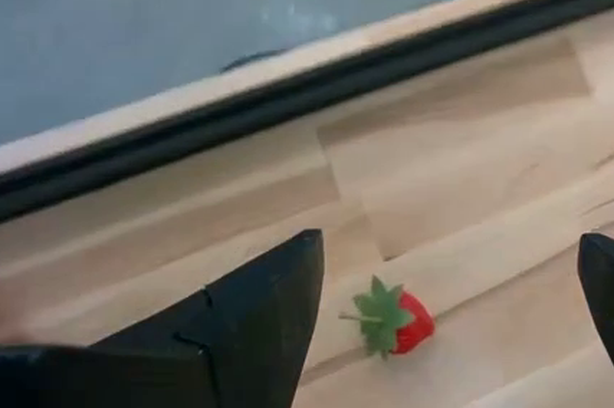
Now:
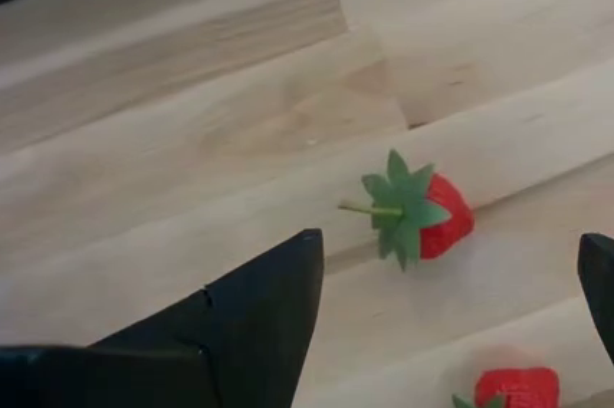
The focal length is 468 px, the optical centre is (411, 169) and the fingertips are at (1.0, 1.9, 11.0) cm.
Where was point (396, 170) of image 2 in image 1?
[377, 289]
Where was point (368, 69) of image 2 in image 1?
[354, 221]
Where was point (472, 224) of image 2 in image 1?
[433, 328]
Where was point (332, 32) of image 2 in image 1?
[329, 198]
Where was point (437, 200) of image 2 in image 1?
[407, 308]
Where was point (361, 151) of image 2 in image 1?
[352, 278]
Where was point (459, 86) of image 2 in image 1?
[419, 229]
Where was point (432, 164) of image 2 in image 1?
[402, 284]
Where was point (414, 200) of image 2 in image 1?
[390, 309]
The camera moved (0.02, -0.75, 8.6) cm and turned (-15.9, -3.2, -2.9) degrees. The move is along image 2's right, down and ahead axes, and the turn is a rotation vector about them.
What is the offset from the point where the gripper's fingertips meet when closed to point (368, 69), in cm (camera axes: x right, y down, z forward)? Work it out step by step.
Same point in image 1: (354, 221)
Lens distortion: small
Without the rotation = (354, 221) rotated by (15.9, 3.2, 2.9) degrees = (381, 88)
Disparity in y = 88 − 69 = 19 px
Pixels from centre = 88 − 169 = -81 px
Depth = (focal length × move down − pixels from centre × move ahead) ÷ disparity = (468 × (-0.75) − (-81) × 8.6) ÷ 19 = (-351 − (-696.6)) ÷ 19 = 345.6 ÷ 19 = 18.2 cm
Right of the camera = (x − centre x) × depth ÷ focal length = (368 − 411) × 18.2 ÷ 468 = -1.7 cm
Down from the camera = (y − centre y) × depth ÷ focal length = (69 − 169) × 18.2 ÷ 468 = -3.9 cm
Offset = (right, down, depth) − fingertips = (-1.7, -3.9, 18.2) − (1.0, 1.9, 11.0) = (-2.7, -5.8, 7.2) cm
Between the fingers? no
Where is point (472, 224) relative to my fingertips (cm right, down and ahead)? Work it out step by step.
Same point in image 1: (433, 328)
Lens distortion: small
Without the rotation = (433, 328) rotated by (15.9, 3.2, 2.9) degrees = (453, 194)
Disparity in y = 194 − 224 = -30 px
Pixels from centre = 194 − 169 = 25 px
Depth = (focal length × move down − pixels from centre × move ahead) ÷ disparity = (468 × (-0.75) − 25 × 8.6) ÷ (-30) = (-351 − 215) ÷ (-30) = -566 ÷ (-30) = 18.9 cm
Right of the camera = (x − centre x) × depth ÷ focal length = (472 − 411) × 18.9 ÷ 468 = 2.5 cm
Down from the camera = (y − centre y) × depth ÷ focal length = (224 − 169) × 18.9 ÷ 468 = 2.2 cm
Offset = (right, down, depth) − fingertips = (2.5, 2.2, 18.9) − (1.0, 1.9, 11.0) = (1.5, 0.3, 7.9) cm
Between the fingers? no
